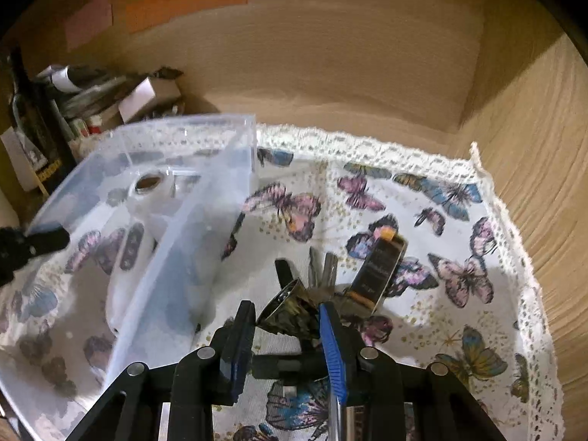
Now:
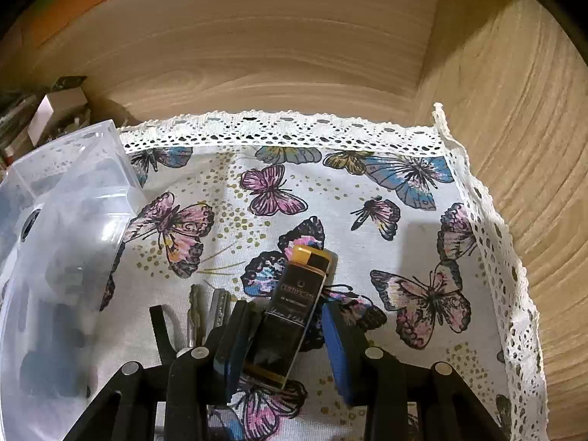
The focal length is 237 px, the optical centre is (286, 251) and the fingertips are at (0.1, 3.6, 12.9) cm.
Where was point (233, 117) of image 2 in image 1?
[327, 134]
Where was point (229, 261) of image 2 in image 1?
[335, 235]
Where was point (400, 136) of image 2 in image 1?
[446, 166]
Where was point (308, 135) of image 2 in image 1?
[381, 158]
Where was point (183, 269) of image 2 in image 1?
[300, 236]
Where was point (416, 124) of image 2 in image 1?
[457, 157]
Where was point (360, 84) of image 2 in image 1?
[417, 120]
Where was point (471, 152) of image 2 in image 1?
[496, 179]
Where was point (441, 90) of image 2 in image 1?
[477, 131]
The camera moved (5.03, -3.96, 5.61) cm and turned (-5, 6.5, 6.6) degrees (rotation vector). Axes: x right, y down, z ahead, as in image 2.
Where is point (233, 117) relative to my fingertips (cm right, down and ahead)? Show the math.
Same point in image 1: (327, 134)
Lens distortion: too large to triangulate
Depth ≈ 18.2 cm
Right of the camera ≈ -4.7 cm
Down from the camera ≈ -11.9 cm
From the fingertips = (right, down, depth) - fingertips = (-4.7, -11.9, 18.2) - (0.1, 3.6, 12.9) = (-4.8, -15.5, 5.3) cm
Between the fingers? no
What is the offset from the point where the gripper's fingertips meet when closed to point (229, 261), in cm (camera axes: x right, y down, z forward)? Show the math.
Same point in image 1: (335, 235)
Lens distortion: small
Without the rotation = (335, 235) rotated by (5, -6.5, -6.6) degrees = (305, 211)
Shift in x = 305 - 229 = 76 px
Pixels from centre = 305 - 286 = 19 px
Depth = (focal length * move right - pixels from centre * move ahead) / shift = (237 * 5.03 - 19 * 5.61) / 76 = (1192.11 - 106.59) / 76 = 1085.52 / 76 = 14.3 cm
Right of the camera = (x - centre x) * depth / focal length = (229 - 286) * 14.3 / 237 = -3.4 cm
Down from the camera = (y - centre y) * depth / focal length = (261 - 251) * 14.3 / 237 = 0.6 cm
From the fingertips = (right, down, depth) - fingertips = (-3.4, 0.6, 14.3) - (0.1, 3.6, 12.9) = (-3.5, -3.0, 1.4) cm
Between the fingers? no
